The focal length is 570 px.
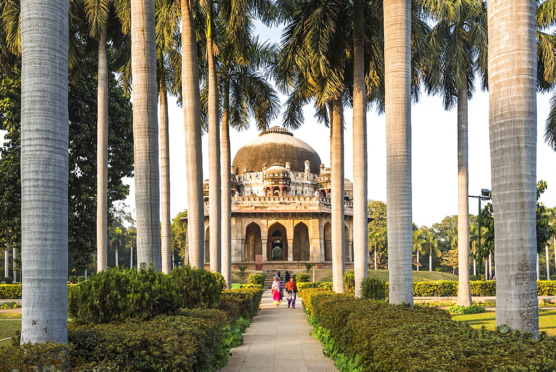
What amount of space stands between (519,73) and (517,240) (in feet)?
6.50

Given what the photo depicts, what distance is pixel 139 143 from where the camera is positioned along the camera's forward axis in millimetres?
10922

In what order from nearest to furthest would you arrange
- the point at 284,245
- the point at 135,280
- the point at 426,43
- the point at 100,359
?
the point at 100,359
the point at 135,280
the point at 426,43
the point at 284,245

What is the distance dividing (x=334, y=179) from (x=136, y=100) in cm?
994

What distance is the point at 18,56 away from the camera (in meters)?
23.9

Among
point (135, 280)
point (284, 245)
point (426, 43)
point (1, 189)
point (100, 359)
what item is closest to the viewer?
point (100, 359)

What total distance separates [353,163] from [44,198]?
11.8 m

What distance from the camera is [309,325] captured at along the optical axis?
689 inches

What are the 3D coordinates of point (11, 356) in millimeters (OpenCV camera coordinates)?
(-2354, 1510, 5051)

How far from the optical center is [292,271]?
44.9m

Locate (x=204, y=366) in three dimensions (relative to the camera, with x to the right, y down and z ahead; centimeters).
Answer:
(-95, 232, 732)

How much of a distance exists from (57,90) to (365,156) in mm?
11688

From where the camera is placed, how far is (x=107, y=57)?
2164 centimetres

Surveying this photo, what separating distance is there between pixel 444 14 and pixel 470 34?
8.12 feet

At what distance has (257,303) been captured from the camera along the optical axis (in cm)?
2289

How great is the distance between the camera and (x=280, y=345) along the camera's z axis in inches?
497

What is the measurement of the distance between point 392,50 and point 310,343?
663cm

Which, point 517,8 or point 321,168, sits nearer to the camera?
point 517,8

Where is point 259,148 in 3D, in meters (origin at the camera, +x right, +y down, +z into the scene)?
(-1.88, -3.93, 59.31)

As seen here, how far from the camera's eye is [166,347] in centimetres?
610

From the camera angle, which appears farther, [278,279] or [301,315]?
[278,279]

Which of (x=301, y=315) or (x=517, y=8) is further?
(x=301, y=315)

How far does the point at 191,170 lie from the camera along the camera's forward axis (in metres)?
16.8
